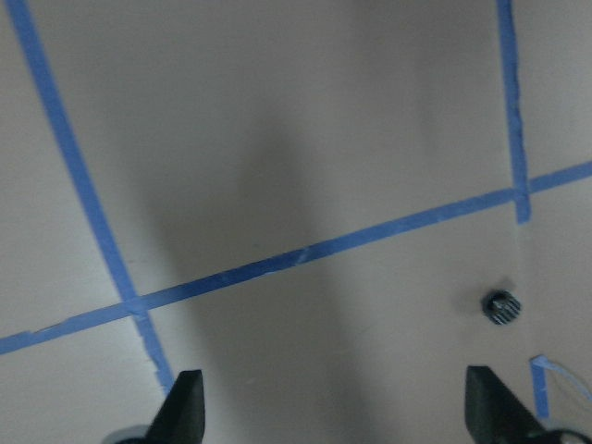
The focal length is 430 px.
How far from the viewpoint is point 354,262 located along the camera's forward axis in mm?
266

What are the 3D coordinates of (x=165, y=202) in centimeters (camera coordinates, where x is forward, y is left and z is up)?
(24.5, 7.6, 1.2)

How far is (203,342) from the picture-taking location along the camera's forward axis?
271mm

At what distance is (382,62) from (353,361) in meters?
0.187

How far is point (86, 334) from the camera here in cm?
26.1

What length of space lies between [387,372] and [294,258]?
0.345ft

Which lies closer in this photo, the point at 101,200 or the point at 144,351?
the point at 101,200

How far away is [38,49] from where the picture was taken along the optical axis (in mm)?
217

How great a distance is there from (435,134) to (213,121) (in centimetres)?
12.7

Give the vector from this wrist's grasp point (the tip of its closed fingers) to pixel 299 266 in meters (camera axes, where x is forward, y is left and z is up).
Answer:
(0.103, 0.012, 0.031)

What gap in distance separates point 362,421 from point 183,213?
0.189 m

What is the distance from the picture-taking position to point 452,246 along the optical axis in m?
0.270

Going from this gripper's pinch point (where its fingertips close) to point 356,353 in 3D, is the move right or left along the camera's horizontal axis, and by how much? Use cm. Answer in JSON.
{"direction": "right", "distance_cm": 2.6}

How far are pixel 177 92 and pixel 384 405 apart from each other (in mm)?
243

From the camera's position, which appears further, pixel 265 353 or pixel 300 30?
pixel 265 353

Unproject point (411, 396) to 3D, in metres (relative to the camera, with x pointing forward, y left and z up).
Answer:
(0.298, -0.078, -0.120)

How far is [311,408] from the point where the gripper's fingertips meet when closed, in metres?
0.148

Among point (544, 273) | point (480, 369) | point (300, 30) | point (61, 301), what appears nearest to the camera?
point (480, 369)

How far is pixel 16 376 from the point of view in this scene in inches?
10.40

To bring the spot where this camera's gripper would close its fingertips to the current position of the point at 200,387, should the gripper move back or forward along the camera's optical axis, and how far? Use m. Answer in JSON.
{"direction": "back", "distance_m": 0.019}

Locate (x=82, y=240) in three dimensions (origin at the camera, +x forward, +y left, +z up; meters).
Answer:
(0.246, 0.124, -0.010)

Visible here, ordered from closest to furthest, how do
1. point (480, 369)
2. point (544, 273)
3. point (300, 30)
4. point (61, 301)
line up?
point (480, 369) < point (300, 30) < point (61, 301) < point (544, 273)

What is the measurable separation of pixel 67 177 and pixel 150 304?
0.087 m

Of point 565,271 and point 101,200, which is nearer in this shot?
point 101,200

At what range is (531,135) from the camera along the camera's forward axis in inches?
10.07

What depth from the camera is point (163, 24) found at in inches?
8.67

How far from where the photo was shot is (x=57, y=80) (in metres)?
0.222
